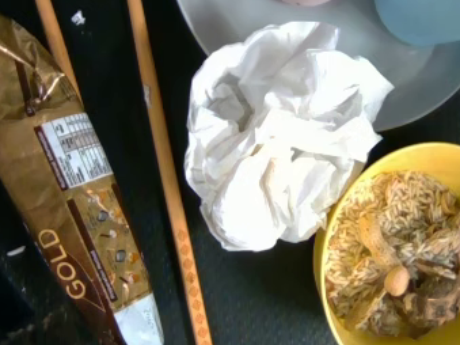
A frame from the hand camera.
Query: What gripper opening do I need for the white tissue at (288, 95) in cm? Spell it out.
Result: Eight centimetres
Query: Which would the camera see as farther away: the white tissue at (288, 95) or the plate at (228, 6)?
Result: The plate
